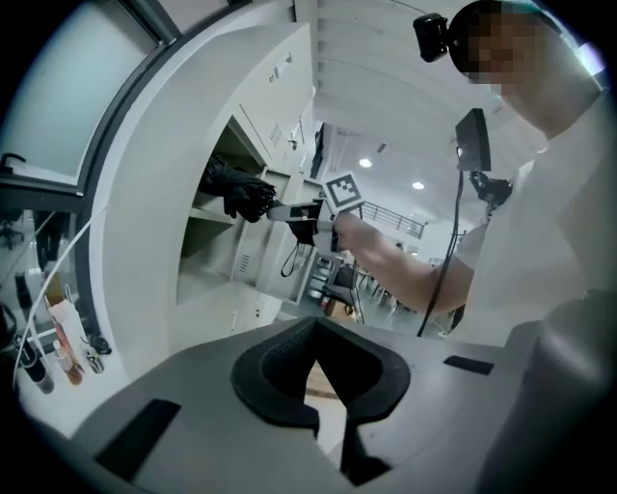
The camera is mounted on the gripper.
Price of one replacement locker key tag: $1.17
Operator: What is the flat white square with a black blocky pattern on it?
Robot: It is a printed square marker, of the kind cameras use for tracking.
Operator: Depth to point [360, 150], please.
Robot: 454.0 cm, roughly.
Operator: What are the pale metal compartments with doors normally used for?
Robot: They are normally used for storing belongings.
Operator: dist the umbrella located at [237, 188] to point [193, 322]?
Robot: I get 36.1 cm.
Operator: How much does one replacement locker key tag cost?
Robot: $1.17
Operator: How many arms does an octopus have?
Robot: An octopus has eight arms.
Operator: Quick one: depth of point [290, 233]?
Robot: About 46.9 cm.
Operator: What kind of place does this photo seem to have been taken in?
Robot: It is an indoor room with a bank of pale lockers and lights in the ceiling.
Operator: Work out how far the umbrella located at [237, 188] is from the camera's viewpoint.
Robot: It's about 27.6 cm away.
